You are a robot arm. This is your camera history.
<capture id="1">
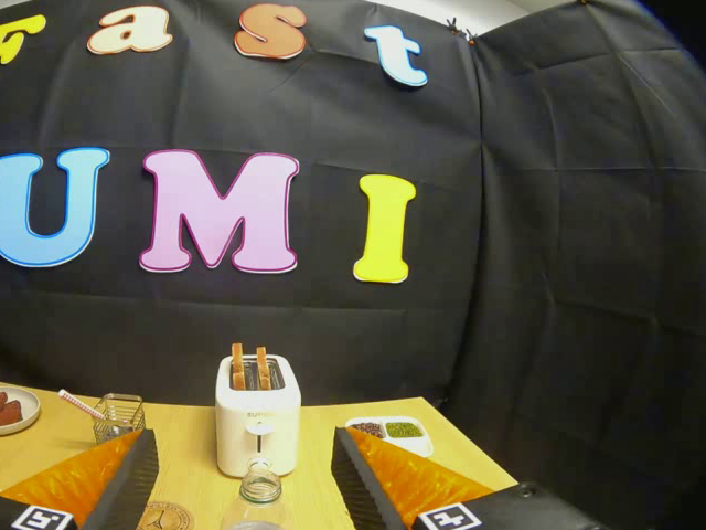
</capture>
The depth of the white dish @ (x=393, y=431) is 619 mm.
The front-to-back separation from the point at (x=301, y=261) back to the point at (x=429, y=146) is 132 mm.
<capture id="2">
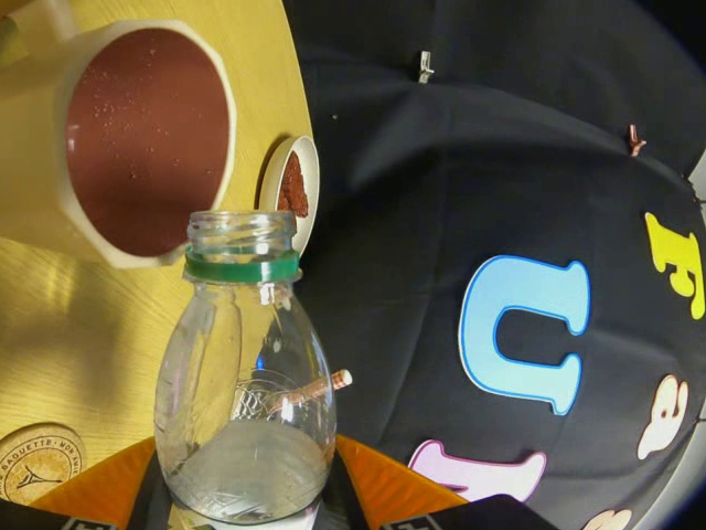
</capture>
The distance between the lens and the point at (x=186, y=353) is 88 mm.
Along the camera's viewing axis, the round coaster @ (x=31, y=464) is 135 mm out.
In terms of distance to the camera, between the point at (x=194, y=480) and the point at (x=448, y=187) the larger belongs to the point at (x=448, y=187).
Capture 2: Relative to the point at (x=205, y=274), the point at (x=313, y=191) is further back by 546 mm.
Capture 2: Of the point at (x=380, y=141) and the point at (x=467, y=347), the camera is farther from the point at (x=380, y=141).
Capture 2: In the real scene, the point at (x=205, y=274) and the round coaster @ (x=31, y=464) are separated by 237 mm, point to point.
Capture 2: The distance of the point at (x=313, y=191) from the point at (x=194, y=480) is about 596 mm.
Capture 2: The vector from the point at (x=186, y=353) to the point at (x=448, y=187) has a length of 755 mm.
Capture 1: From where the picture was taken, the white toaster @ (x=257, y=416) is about 432 mm away.
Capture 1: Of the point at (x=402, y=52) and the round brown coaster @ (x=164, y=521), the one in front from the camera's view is the round brown coaster @ (x=164, y=521).
